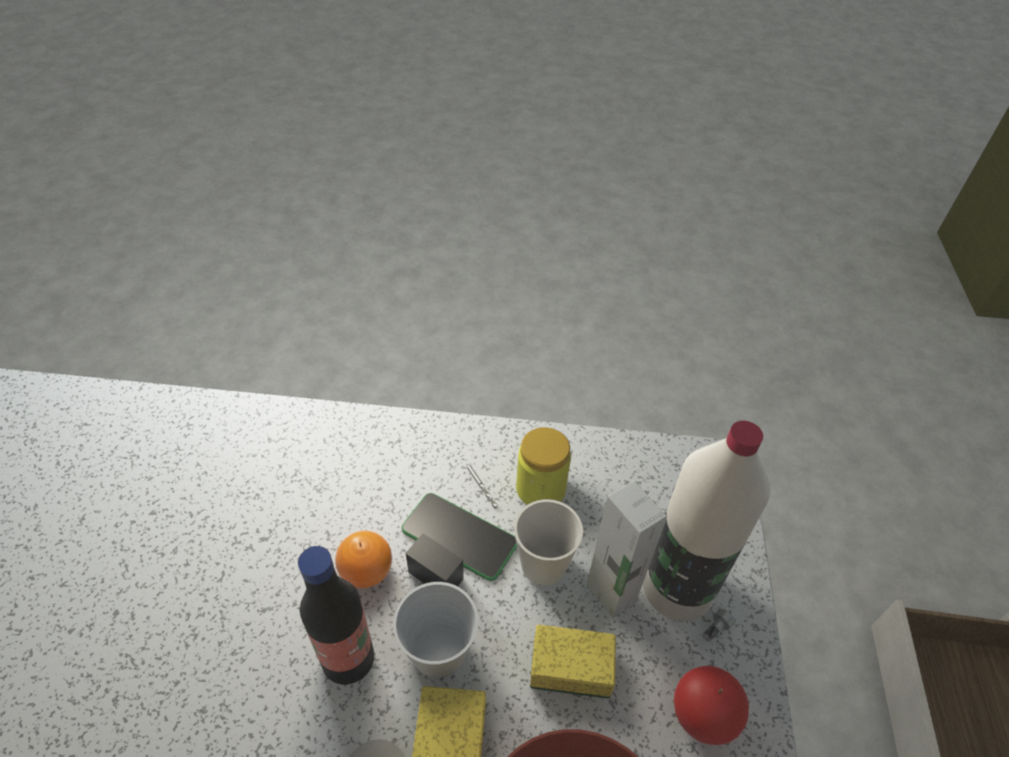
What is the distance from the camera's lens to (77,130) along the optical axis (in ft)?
8.980

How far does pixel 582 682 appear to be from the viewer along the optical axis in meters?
0.791

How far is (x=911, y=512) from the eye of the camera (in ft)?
5.660

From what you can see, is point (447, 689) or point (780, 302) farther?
point (780, 302)

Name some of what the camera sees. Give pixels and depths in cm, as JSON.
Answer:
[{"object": "cup", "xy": [435, 627], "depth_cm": 86.2}, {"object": "sponge", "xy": [573, 661], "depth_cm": 80.4}]

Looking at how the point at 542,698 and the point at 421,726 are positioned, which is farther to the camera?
the point at 542,698

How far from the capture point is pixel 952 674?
1457mm

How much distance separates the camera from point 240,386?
6.327 feet

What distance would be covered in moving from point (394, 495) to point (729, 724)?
19.11 inches

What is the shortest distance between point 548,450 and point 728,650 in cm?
31.3

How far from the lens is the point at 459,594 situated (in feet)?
2.690

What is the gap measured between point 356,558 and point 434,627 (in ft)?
0.399

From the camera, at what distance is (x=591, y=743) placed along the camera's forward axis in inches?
28.89

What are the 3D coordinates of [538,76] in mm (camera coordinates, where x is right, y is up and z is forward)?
(144, 1282, 3121)

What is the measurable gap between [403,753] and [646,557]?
0.324m

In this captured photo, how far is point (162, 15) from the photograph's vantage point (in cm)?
342.0

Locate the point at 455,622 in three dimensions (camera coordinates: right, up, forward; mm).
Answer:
(-57, -283, 854)

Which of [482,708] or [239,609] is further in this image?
[239,609]
